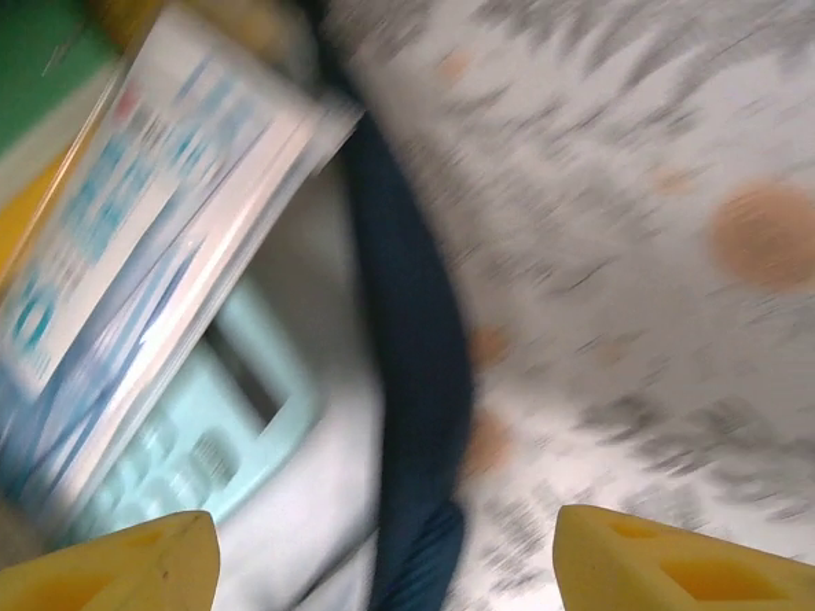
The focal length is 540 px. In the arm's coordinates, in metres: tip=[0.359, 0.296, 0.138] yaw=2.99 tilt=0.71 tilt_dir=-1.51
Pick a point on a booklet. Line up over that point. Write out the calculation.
Booklet: pixel (142, 234)
Spot straight below the gripper: (429, 503)
Gap right in the picture ≈ -0.086 m
Gap up in the picture ≈ 0.086 m
Picture right, in the arm's axes = (cos(yaw), sin(yaw)) = (cos(2.99), sin(2.99)) = (-0.989, 0.151)
Picture up, in the arm's axes = (-sin(yaw), cos(yaw)) = (-0.151, -0.989)
Move = gap right * picture right + gap up * picture up = -0.086 * (-0.989, 0.151) + 0.086 * (-0.151, -0.989) = (0.072, -0.098) m
Goal = tip + move = (0.359, 0.296) + (0.072, -0.098) = (0.431, 0.198) m
Length of the move = sqrt(0.072^2 + (-0.098)^2) = 0.122 m
Lined up before the move (within 0.02 m)? 0.122 >= 0.02, so no
